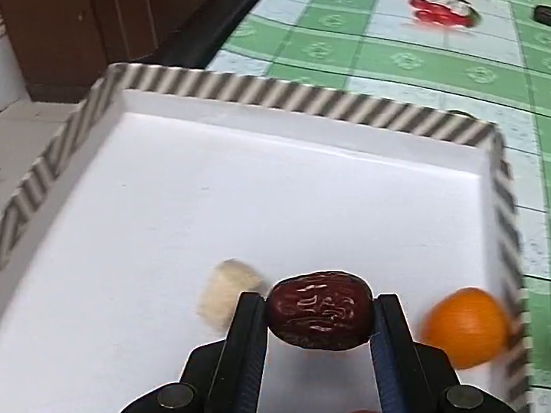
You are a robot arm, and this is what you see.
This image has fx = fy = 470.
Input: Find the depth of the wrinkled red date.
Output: Approximately 11.2 centimetres.
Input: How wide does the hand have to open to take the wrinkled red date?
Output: Approximately 2.6 centimetres.
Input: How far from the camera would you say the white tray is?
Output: Approximately 18.8 centimetres.
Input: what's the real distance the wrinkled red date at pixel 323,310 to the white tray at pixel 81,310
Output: Approximately 13.3 centimetres.
